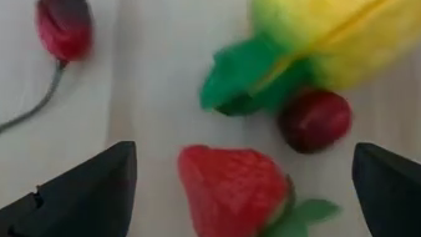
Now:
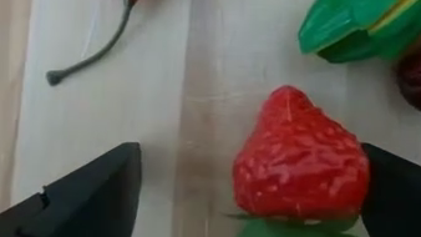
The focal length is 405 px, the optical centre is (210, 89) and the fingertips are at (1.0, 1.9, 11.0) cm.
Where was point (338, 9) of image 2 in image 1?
[228, 75]
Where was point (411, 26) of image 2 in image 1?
[284, 88]
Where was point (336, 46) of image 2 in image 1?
[230, 104]
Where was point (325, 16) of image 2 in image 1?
[219, 81]
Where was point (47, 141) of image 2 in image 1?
out of view
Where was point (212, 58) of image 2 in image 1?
[133, 111]
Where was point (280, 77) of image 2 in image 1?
[189, 128]
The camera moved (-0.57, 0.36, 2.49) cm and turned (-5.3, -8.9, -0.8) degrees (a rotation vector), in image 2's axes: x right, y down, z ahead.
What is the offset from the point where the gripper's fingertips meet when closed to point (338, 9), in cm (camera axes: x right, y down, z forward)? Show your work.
Match in image 1: (228, 75)
Lens distortion: small
Corrected for the turn = (228, 75) rotated by (5.3, 8.9, 0.8) degrees = (293, 37)
Disparity in x = 293 - 338 = -45 px
Pixels from centre = 293 - 210 = 83 px
Depth = (focal length · move right - pixels from centre · move ahead) / disparity = (405 · (-0.57) - 83 · 2.49) / (-45) = (-230.85 - 206.67) / (-45) = -437.52 / (-45) = 9.7 cm
Right of the camera = (x - centre x) · depth / focal length = (338 - 210) · 9.7 / 405 = 3.1 cm
Down from the camera = (y - centre y) · depth / focal length = (9 - 89) · 9.7 / 405 = -1.9 cm
From the fingertips = (right, down, depth) - fingertips = (3.1, -1.9, 9.7) - (1.0, 1.9, 11.0) = (2.1, -3.8, -1.3) cm
Between the fingers? no
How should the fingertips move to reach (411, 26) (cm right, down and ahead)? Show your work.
Match in image 1: (284, 88)
Lens distortion: small
Corrected for the turn = (284, 88) rotated by (5.3, 8.9, 0.8) degrees = (352, 51)
Disparity in x = 352 - 411 = -59 px
Pixels from centre = 352 - 210 = 142 px
Depth = (focal length · move right - pixels from centre · move ahead) / disparity = (405 · (-0.57) - 142 · 2.49) / (-59) = (-230.85 - 353.58) / (-59) = -584.43 / (-59) = 9.9 cm
Right of the camera = (x - centre x) · depth / focal length = (411 - 210) · 9.9 / 405 = 4.9 cm
Down from the camera = (y - centre y) · depth / focal length = (26 - 89) · 9.9 / 405 = -1.5 cm
From the fingertips = (right, down, depth) - fingertips = (4.9, -1.5, 9.9) - (1.0, 1.9, 11.0) = (3.9, -3.4, -1.1) cm
Between the fingers? no
